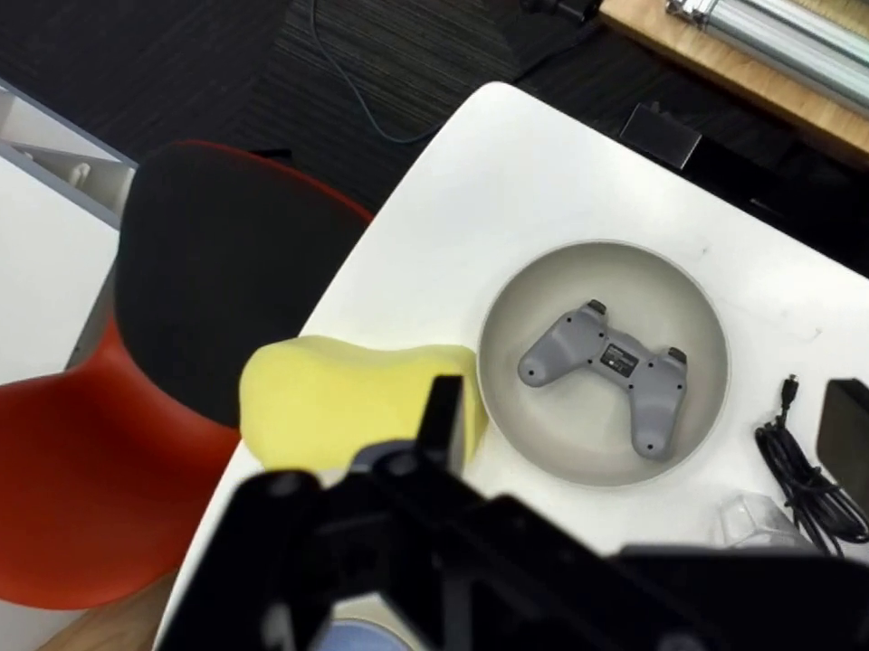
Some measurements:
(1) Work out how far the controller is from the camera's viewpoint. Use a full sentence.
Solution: In this image, the depth of the controller is roughly 58.9 cm.
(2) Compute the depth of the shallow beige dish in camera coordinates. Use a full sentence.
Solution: The shallow beige dish sits 63.7 cm from the camera.
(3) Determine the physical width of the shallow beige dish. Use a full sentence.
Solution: Measured across, the shallow beige dish comes to 22.2 cm.
